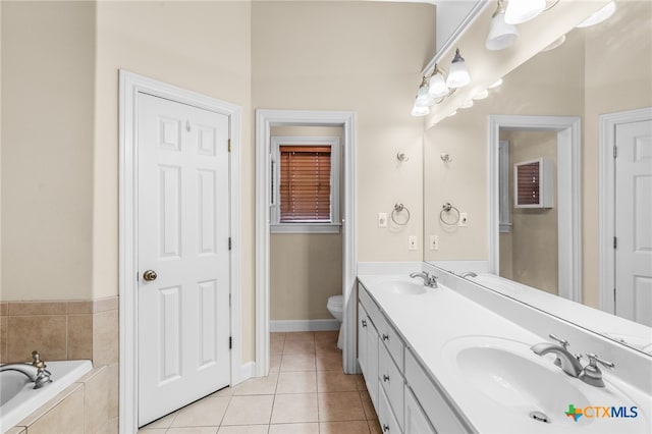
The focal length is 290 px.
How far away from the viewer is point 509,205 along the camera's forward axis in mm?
1393

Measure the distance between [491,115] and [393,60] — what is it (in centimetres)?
113

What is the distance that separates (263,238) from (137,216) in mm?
851

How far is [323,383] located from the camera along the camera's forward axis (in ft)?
7.14

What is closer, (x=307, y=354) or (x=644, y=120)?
(x=644, y=120)

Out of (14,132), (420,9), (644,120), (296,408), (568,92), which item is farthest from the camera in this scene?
(420,9)

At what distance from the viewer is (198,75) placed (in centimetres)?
196

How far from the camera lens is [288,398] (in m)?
1.99

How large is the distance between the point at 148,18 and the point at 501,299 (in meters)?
2.51

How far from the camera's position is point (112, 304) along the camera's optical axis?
161 centimetres

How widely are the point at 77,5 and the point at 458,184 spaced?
241 cm

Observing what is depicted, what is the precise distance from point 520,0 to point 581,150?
709 millimetres

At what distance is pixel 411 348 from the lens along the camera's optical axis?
3.54 feet

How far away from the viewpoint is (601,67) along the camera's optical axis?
920 mm

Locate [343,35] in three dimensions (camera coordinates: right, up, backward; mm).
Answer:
(143, 1454, -2312)

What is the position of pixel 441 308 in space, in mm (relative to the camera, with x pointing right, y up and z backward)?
(601, -474, -1504)

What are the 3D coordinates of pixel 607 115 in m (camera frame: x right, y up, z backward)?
(0.88, 0.32, -0.91)

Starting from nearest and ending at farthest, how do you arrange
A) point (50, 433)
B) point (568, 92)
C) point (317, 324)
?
point (568, 92) < point (50, 433) < point (317, 324)

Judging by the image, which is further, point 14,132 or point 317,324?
point 317,324

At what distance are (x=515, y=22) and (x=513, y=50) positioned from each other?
0.56 ft

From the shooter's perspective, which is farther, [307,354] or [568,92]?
[307,354]

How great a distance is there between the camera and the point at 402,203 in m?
2.35

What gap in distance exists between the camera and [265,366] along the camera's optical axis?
2.27 meters
